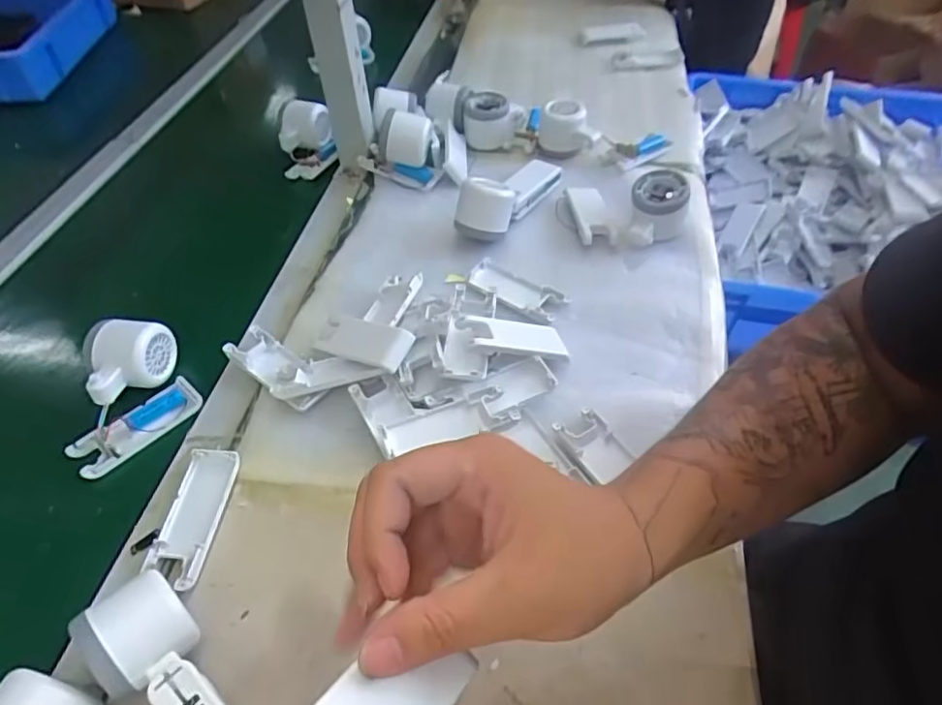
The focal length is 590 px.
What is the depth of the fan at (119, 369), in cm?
49.6
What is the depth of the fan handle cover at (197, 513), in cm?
44.1
